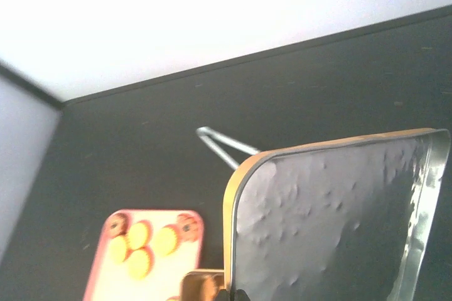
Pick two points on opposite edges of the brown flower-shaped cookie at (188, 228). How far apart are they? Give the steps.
Real size ≈ 4.3 cm
Endpoints: (188, 214), (188, 241)
Size in pixels = 241 − 214 = 27 px
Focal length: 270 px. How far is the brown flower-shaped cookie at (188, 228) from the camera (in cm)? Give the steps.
Depth = focal length × real size / size in pixels = 270 × 4.3 / 27 = 43.0 cm
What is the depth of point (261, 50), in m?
0.58
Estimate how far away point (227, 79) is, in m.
0.58
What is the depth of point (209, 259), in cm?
42.6
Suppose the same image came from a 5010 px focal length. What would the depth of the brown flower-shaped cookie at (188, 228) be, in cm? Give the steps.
Depth = focal length × real size / size in pixels = 5010 × 4.3 / 27 = 797.9 cm
